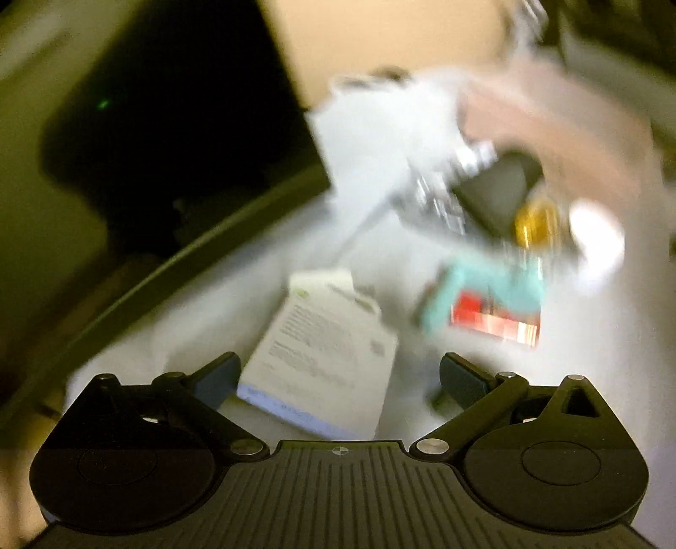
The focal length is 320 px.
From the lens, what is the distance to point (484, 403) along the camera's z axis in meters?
0.077

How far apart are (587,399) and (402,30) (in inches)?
15.39

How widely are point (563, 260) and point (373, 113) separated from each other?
0.602 feet

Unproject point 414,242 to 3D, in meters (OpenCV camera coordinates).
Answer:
(0.054, -0.029, 0.227)

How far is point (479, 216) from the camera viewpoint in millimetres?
184

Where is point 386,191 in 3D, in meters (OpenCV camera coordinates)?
(0.034, -0.069, 0.232)

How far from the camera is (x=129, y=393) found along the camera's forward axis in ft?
0.248

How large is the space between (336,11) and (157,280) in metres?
0.296

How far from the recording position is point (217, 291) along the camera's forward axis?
0.606ft

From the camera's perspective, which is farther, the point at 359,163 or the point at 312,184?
the point at 359,163

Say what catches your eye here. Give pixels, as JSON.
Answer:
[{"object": "white carton", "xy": [325, 351]}]

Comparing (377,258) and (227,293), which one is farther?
(377,258)

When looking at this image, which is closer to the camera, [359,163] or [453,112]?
[359,163]

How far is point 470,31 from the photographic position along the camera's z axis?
1.068 feet

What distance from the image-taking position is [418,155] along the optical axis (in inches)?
9.49

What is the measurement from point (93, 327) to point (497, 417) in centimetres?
17.1

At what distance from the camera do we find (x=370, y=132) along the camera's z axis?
220 mm

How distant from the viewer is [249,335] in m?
0.186
